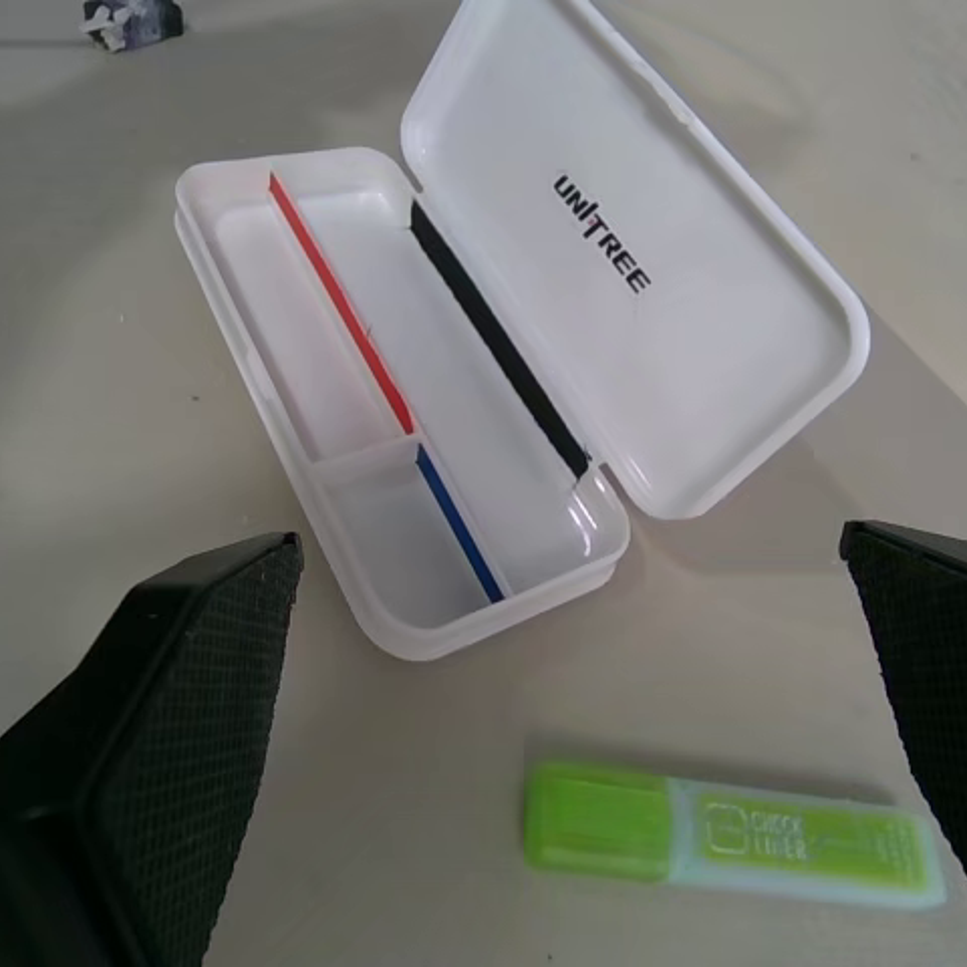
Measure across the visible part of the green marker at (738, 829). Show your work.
True size ≈ 2.5 cm
Endpoints: (731, 889), (743, 789)
Apparent size = sqrt((743 - 731)^2 + (889 - 789)^2) = 101 px
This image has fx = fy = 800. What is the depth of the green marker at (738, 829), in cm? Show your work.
Distance = focal length * true size / apparent size = 800 * 2.5 / 101 = 19.8 cm
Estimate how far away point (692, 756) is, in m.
0.238
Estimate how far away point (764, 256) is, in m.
0.228
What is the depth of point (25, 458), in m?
0.238
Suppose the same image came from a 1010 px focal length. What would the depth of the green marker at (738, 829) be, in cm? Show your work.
Distance = focal length * true size / apparent size = 1010 * 2.5 / 101 = 25.0 cm
